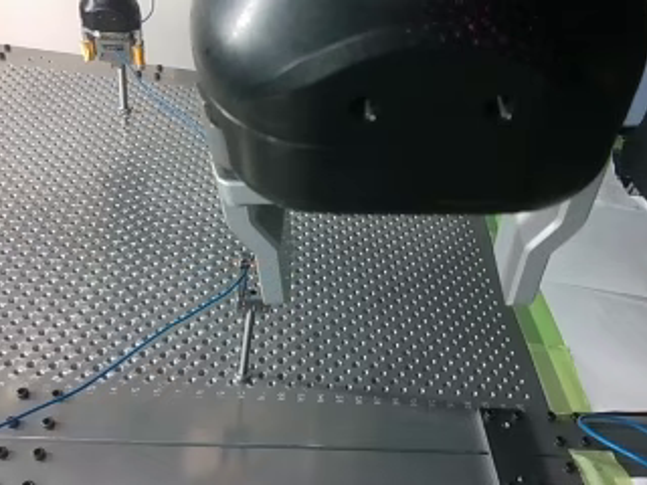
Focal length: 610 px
Looking through the camera, the post @ (245, 344) is about 23.4 inches away.
The 3D distance between the spot at pixel (629, 292) and the post @ (245, 344) comes to 21.8 inches.
In the real scene, the spot at pixel (627, 358) and the spot at pixel (15, 223) are separated by 29.5 inches, point to point.
Along the optical axis, the spot at pixel (15, 223) lies beyond the spot at pixel (496, 411) by 4.0 inches.
The spot at pixel (496, 411) and the spot at pixel (89, 312) are 17.4 inches apart.
